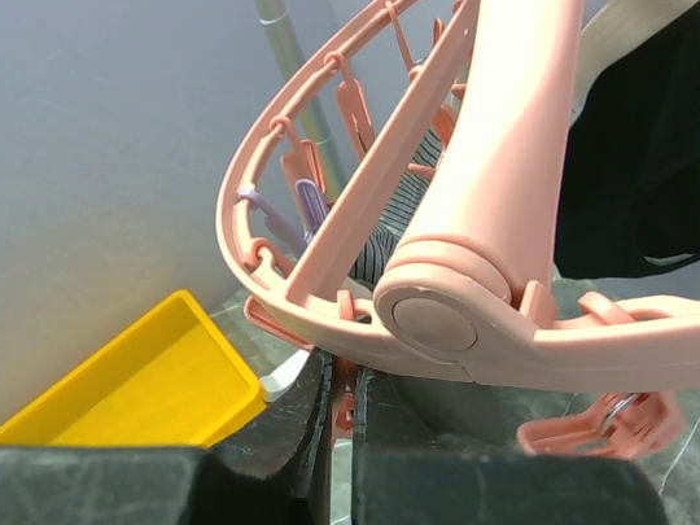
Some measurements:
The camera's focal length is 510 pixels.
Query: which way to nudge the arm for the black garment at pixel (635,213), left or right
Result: Right
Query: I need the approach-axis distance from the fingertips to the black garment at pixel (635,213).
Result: 0.23 m
